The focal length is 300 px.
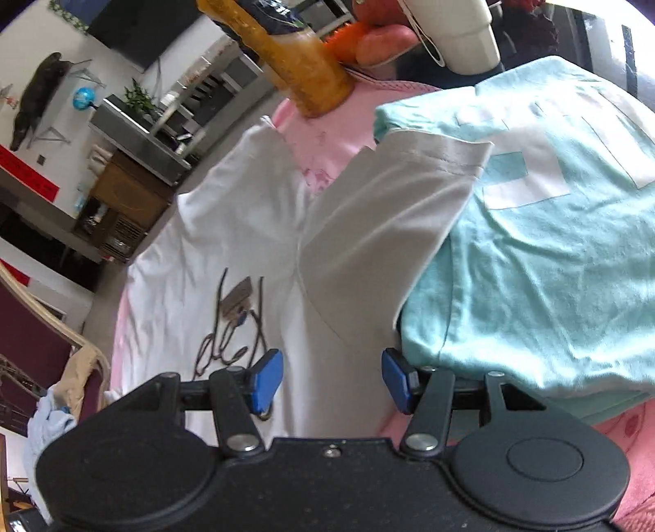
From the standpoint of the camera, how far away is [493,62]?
22.6 cm

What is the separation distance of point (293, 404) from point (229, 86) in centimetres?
221.8

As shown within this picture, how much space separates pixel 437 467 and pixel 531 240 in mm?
107

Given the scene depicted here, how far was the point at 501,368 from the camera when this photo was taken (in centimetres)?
10.4

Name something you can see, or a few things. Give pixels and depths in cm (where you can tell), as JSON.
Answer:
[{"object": "mustard-coloured bottle", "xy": [303, 69], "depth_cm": 30.9}, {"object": "white cup", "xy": [455, 29]}, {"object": "folded mint-green T-shirt", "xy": [544, 262], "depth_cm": 10.7}]

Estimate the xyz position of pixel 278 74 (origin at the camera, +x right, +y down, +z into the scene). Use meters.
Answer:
(-0.072, -0.266, 0.317)

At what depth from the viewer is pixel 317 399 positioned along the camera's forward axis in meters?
0.183

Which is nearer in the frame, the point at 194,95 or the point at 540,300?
the point at 540,300

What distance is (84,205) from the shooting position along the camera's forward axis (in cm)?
173.6

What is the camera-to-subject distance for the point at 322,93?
33.9 centimetres

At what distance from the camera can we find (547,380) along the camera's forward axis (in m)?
0.090

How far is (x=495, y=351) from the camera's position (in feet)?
0.354

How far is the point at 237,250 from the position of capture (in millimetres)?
322

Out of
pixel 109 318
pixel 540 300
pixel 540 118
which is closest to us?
pixel 540 300

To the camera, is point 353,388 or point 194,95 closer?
point 353,388

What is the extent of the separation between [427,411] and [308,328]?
0.481 ft

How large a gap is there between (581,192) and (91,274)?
440.3 cm

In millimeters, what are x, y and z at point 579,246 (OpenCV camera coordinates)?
(104, -16, 98)
